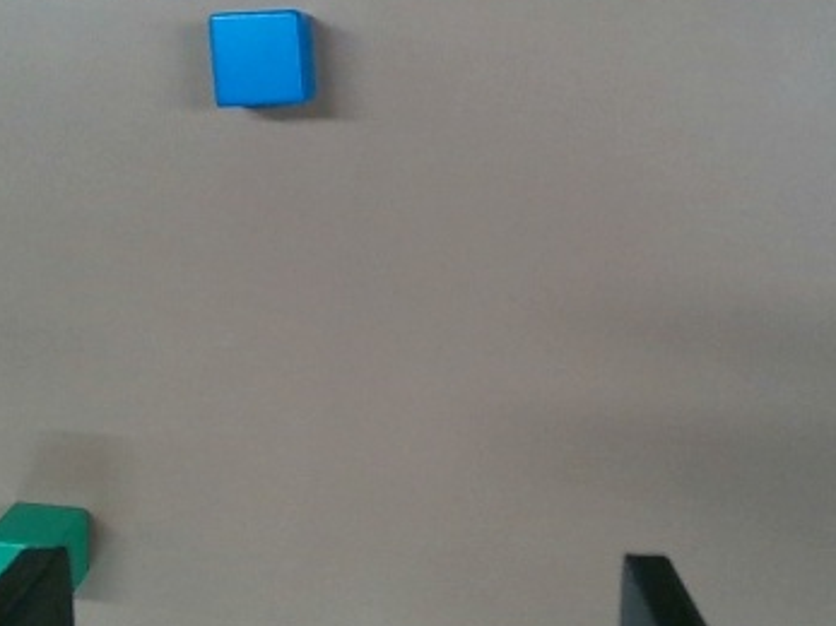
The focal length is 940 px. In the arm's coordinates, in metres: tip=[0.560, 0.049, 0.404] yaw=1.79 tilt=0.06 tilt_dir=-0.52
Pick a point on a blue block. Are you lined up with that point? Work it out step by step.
Blue block: at (263, 63)
Spot straight below the gripper: (420, 228)
Offset right in the picture: about -0.082 m
Offset up in the picture: about 0.098 m
Picture right, in the arm's axes = (cos(yaw), sin(yaw)) = (cos(1.79), sin(1.79)) = (-0.217, 0.976)
Picture up, in the arm's axes = (-sin(yaw), cos(yaw)) = (-0.976, -0.217)
Move = offset right * picture right + offset up * picture up = -0.082 * (-0.217, 0.976) + 0.098 * (-0.976, -0.217) = (-0.078, -0.101) m
New position = tip + move = (0.560, 0.049) + (-0.078, -0.101) = (0.482, -0.052) m
Length of the move = sqrt((-0.078)^2 + (-0.101)^2) = 0.128 m
Lined up (within 0.02 m)? 0.128 >= 0.02, so no
